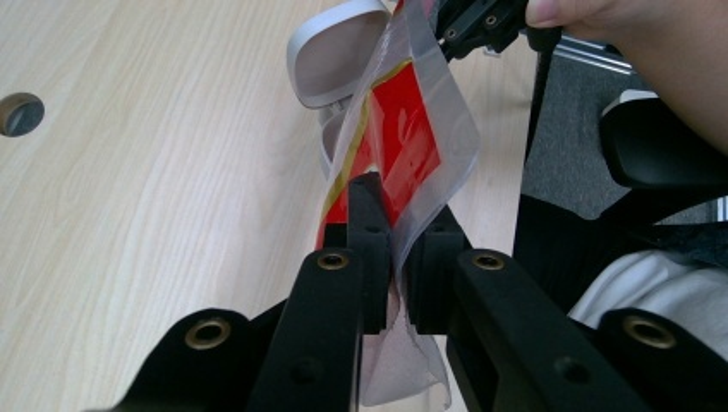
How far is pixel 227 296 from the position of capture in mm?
339

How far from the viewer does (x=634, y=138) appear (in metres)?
0.34

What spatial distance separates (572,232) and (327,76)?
0.36 metres

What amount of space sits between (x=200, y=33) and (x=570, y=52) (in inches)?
46.71

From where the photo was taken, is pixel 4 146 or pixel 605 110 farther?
pixel 605 110

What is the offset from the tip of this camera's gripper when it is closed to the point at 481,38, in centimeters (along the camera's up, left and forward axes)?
(11.9, -6.8, 13.2)

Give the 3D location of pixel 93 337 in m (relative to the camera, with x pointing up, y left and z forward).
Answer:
(-0.114, 0.235, 0.321)

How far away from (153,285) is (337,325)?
0.34 metres

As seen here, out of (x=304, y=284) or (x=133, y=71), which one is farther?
(x=133, y=71)

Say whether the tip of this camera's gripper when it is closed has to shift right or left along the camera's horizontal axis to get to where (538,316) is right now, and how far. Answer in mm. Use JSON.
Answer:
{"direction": "right", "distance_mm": 19}

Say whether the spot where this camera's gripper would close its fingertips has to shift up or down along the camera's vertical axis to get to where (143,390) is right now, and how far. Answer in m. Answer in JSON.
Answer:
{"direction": "down", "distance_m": 0.017}

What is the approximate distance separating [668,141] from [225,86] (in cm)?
43.9

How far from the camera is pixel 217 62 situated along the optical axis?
1.322 ft

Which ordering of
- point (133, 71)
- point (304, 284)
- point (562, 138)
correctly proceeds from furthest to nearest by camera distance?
point (562, 138), point (133, 71), point (304, 284)

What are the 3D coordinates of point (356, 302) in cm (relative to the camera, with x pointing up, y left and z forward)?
(-1.7, 0.1, 6.5)

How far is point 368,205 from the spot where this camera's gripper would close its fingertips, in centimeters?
1.7

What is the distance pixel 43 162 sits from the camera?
360 mm

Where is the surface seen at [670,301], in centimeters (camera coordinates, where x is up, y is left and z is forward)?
(-9.0, -29.1, 35.1)

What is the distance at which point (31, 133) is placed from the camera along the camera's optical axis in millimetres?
367

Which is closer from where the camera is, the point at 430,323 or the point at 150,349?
the point at 430,323

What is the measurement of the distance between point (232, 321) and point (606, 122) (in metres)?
0.40

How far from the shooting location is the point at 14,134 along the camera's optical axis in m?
0.37

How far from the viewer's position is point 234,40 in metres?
0.41

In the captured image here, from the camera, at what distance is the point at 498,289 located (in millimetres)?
68

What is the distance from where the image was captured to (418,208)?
0.09 metres

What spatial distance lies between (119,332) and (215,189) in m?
0.15

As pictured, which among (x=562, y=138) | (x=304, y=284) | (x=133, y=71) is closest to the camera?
(x=304, y=284)
